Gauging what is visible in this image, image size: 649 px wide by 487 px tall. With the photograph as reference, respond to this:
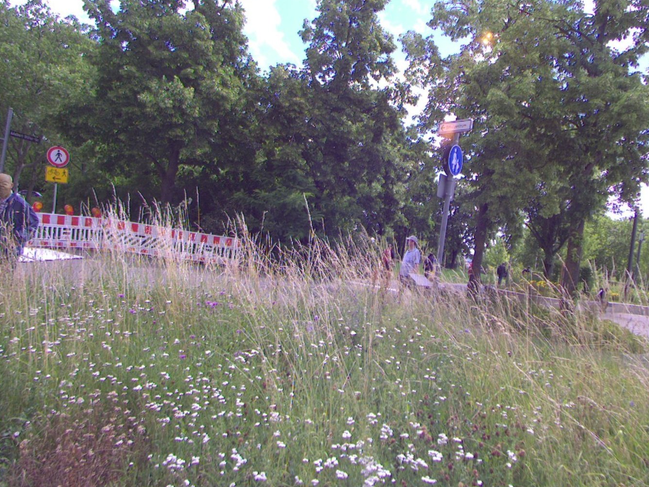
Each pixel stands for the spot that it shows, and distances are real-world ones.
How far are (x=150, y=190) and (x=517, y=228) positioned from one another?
1550 cm

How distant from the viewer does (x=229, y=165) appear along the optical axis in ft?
57.6

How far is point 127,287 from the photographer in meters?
5.21

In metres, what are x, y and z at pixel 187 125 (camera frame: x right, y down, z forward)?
(-4.38, -3.66, 16.05)

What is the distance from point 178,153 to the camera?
19.4m

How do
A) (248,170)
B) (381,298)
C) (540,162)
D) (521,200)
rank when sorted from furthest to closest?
(248,170), (540,162), (521,200), (381,298)

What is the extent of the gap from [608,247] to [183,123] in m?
73.7

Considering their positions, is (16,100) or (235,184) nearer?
(235,184)

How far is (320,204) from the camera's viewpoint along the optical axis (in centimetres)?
1760

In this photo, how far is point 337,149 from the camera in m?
18.7

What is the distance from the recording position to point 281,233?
16.6 metres

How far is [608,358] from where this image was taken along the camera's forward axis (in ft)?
14.0

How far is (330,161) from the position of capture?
18388 millimetres

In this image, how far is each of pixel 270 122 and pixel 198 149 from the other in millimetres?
2659

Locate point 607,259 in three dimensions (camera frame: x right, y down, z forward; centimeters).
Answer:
(4410, 245, 7029)

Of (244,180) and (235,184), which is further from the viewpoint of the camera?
(235,184)

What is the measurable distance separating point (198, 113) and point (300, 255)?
5.62 meters

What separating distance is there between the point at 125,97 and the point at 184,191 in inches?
199

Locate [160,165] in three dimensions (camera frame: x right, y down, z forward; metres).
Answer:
(-6.26, -2.88, 19.23)

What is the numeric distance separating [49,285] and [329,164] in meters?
13.7

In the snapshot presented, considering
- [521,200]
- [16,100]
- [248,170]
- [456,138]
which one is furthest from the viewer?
[16,100]

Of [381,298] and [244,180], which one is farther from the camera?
[244,180]

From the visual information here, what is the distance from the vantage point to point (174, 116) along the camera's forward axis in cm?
1547
